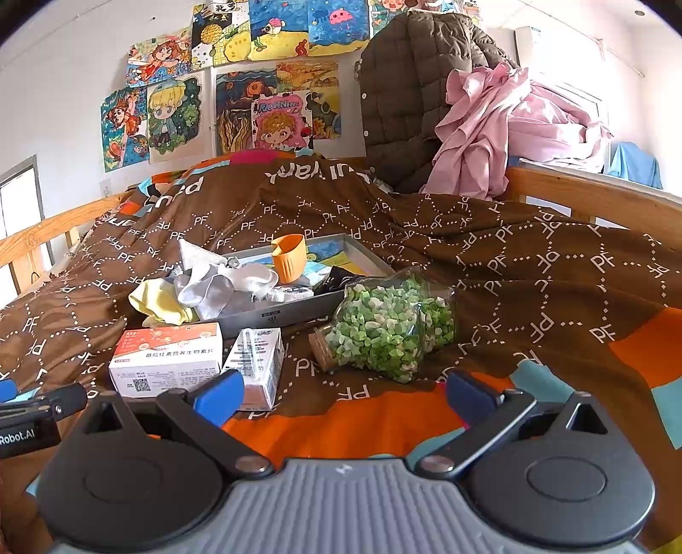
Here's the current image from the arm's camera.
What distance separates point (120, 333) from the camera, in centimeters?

~37.1cm.

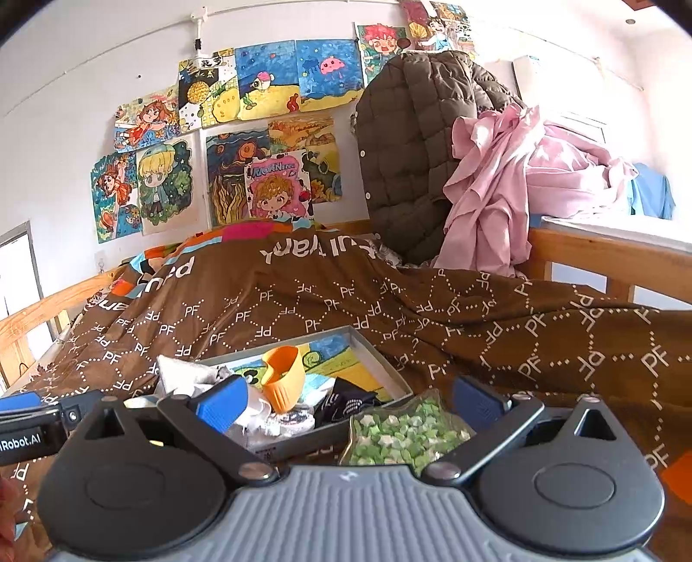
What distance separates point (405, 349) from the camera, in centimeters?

~51.9cm.

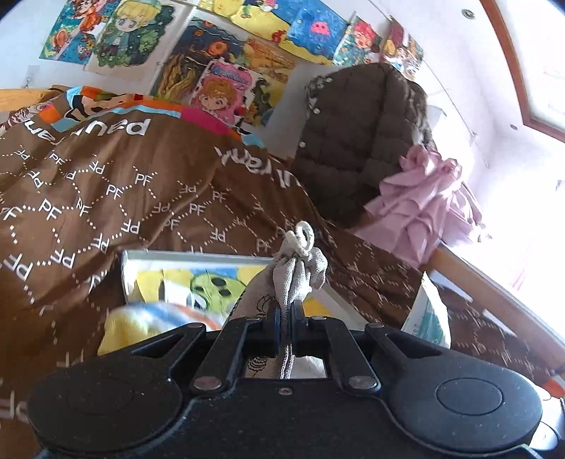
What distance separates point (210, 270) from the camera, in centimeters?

~41.5cm.

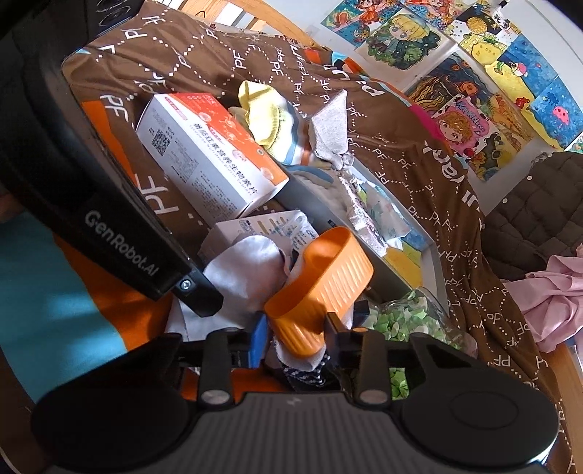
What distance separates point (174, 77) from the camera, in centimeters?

~24.0cm.

